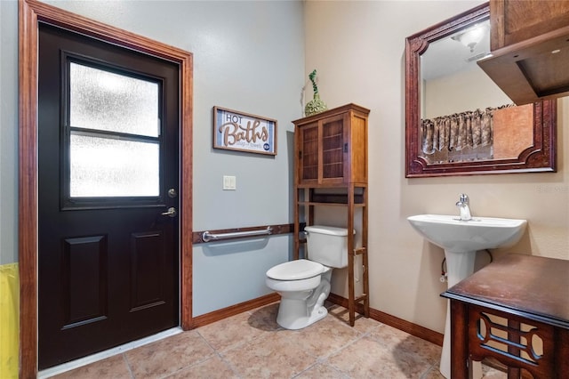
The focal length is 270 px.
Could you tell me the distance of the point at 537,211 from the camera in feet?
4.62

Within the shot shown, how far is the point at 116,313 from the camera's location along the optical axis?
1731 mm

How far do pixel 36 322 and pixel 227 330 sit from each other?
3.60ft

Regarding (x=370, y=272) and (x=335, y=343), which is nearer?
(x=335, y=343)

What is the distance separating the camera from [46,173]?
151cm

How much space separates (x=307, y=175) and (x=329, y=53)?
1144mm

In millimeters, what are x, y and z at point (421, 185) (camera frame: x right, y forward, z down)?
(950, 1856, -28)

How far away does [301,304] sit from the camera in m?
2.02

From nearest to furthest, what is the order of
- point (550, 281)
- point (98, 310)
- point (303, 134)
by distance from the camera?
point (550, 281), point (98, 310), point (303, 134)

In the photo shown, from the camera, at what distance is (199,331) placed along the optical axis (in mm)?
1940

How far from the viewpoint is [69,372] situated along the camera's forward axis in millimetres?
1497

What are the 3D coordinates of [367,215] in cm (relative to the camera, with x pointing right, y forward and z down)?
(67, 217, 21)

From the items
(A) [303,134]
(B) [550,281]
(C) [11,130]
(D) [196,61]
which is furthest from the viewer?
(A) [303,134]

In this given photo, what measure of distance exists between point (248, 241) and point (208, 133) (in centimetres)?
94

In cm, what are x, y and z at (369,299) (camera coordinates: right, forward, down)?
(68, 215, 88)

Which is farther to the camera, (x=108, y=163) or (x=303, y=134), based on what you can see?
(x=303, y=134)

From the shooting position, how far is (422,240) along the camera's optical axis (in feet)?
6.07

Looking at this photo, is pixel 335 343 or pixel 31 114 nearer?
pixel 31 114

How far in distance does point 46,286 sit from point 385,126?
7.92 ft

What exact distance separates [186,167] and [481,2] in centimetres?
211

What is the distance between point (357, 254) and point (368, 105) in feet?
3.96

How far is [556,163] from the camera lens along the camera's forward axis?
1.35 meters

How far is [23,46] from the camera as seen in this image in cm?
141
